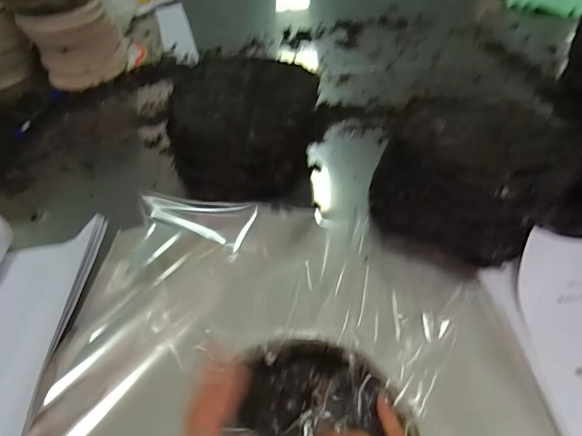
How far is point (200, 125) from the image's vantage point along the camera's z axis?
53.6 cm

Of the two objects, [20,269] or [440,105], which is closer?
[20,269]

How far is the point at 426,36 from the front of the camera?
0.93m

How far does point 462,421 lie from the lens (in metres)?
0.41

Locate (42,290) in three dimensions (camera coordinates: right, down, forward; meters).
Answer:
(-0.287, 0.084, 0.491)

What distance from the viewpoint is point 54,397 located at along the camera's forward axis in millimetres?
403

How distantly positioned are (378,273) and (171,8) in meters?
0.86

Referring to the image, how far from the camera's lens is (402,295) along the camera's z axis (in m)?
0.47

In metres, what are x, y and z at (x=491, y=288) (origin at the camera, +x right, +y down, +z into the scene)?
(0.214, 0.075, 0.478)

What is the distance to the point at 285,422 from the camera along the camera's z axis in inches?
15.90

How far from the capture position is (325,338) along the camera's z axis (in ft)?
1.36

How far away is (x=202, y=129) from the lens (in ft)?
1.75

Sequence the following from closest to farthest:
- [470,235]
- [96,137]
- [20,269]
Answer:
[470,235]
[20,269]
[96,137]

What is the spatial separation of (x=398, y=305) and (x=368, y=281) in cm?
4.0

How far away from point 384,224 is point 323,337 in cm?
16.6

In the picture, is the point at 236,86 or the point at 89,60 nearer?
the point at 236,86

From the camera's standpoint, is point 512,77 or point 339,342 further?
point 512,77

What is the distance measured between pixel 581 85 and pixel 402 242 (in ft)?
0.88

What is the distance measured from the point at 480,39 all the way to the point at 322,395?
80.9 centimetres

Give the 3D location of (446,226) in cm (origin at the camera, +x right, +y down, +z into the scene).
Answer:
(16.4, 0.9, 46.9)

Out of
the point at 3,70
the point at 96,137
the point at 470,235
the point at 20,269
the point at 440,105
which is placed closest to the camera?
the point at 470,235

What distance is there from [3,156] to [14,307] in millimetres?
312

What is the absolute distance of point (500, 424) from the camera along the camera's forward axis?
400mm
